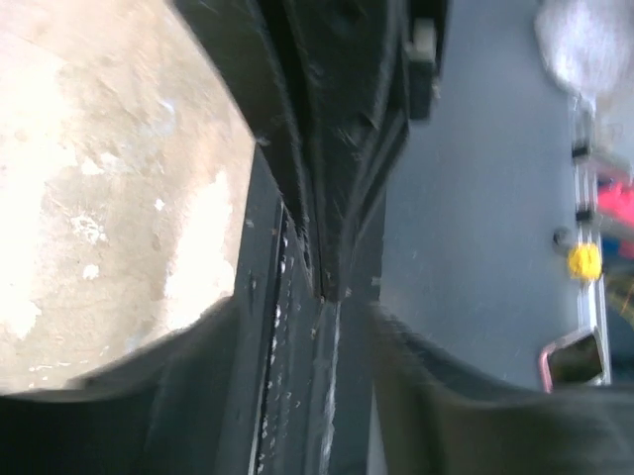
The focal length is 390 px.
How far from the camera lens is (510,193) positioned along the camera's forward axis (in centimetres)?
55.2

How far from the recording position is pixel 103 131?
0.972 ft

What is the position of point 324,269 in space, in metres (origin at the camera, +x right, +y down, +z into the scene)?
(0.000, 0.011, 0.148)

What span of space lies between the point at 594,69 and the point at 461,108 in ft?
1.058

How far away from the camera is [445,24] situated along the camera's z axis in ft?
0.379

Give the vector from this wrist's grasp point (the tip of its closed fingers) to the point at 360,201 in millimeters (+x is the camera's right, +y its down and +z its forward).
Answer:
(22, -39, -3)

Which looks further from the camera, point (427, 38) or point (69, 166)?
point (69, 166)

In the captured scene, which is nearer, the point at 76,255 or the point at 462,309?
the point at 76,255

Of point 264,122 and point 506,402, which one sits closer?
point 506,402

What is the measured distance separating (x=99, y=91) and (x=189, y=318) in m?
0.192

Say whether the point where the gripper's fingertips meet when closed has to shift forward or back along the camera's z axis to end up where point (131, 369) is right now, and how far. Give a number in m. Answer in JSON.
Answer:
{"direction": "back", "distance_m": 0.069}

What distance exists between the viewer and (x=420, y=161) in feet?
1.523

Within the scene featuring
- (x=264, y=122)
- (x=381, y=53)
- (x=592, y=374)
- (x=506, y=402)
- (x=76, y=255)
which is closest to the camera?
(x=506, y=402)

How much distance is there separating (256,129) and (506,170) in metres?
0.527

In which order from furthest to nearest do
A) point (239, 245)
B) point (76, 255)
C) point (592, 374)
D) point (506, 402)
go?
1. point (592, 374)
2. point (239, 245)
3. point (76, 255)
4. point (506, 402)

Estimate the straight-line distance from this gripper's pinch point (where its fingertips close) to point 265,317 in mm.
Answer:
202

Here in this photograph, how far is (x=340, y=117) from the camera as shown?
0.106 metres

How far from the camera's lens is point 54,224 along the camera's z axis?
27.1 centimetres

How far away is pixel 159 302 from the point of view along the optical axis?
0.983ft

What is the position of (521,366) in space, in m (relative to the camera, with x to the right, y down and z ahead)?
(0.262, 0.167, 0.506)

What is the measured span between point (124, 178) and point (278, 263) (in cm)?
14.5

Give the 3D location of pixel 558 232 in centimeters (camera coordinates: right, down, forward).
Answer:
(36.9, -1.3, 60.2)

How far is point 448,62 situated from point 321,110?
49.3 centimetres

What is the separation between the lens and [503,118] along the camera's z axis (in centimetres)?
57.0

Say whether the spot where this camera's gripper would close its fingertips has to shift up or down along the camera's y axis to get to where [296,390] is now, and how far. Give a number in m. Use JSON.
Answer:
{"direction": "down", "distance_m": 0.109}

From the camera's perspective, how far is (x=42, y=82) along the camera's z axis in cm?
28.0
